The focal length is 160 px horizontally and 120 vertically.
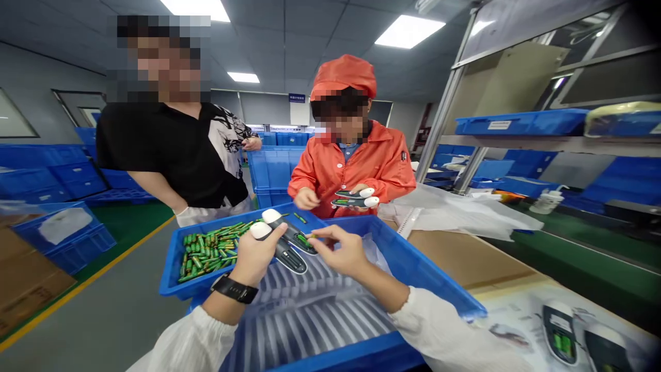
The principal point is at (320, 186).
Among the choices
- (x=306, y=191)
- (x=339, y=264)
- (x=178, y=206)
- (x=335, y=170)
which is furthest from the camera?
(x=178, y=206)

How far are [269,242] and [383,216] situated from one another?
27.03 inches

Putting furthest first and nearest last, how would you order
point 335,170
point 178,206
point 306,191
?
point 178,206
point 335,170
point 306,191

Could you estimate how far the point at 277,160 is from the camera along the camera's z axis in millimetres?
848

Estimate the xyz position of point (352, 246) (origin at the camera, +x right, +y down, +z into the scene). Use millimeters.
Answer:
(56, 138, 280)

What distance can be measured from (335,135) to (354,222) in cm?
46.2

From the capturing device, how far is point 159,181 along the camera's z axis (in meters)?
0.65

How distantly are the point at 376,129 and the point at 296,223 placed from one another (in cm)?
52.7

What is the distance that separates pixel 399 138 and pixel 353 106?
0.22m

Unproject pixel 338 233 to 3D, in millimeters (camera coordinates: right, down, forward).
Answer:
(32, 113, 287)

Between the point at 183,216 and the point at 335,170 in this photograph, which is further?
the point at 183,216

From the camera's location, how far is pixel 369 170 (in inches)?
23.67

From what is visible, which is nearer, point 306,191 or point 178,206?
point 306,191

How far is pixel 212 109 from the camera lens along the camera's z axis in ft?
2.42

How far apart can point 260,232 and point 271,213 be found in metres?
0.05

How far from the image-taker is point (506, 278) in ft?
1.61

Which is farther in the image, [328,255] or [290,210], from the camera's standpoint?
[290,210]

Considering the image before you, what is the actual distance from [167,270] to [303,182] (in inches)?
17.39

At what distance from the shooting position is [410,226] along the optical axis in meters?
0.72

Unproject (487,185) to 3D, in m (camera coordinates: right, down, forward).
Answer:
(1.143, -0.006, 1.102)

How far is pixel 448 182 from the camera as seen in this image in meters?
1.18

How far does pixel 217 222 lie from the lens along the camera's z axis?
0.51 metres

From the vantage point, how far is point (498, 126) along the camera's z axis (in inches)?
19.98
